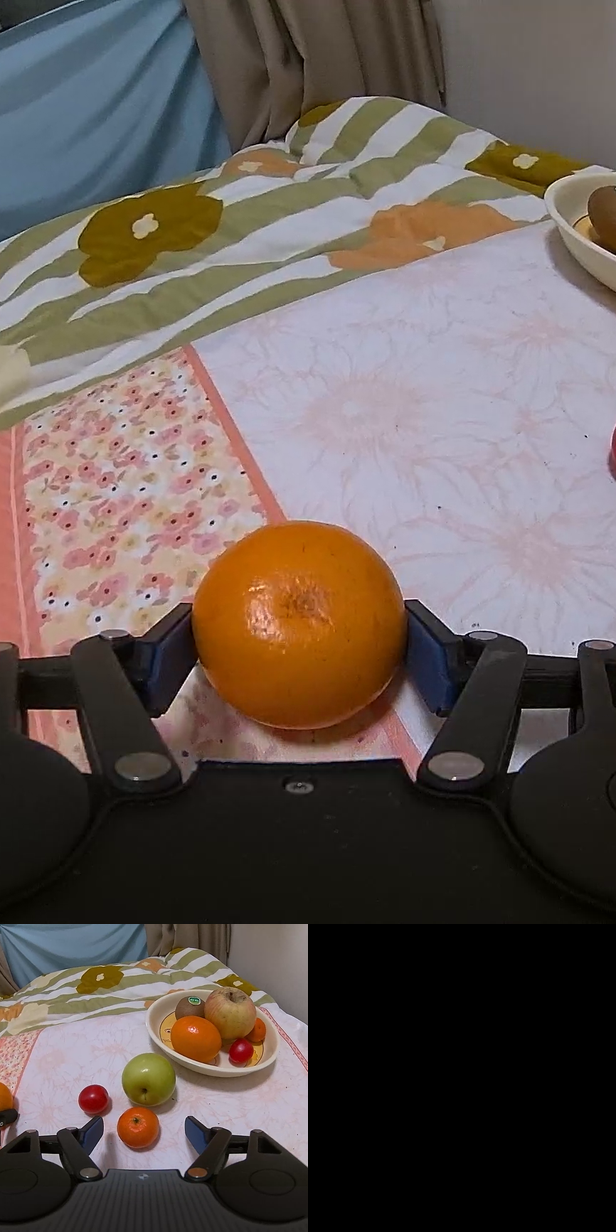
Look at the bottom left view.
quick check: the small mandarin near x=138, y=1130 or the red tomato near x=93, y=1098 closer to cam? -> the small mandarin
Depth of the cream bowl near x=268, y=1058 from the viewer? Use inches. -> 7.3 in
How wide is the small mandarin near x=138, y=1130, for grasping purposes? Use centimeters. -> 3.9 cm
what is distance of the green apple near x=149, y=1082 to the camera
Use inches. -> 6.7 in
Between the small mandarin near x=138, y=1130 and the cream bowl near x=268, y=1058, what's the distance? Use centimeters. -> 17.5 cm
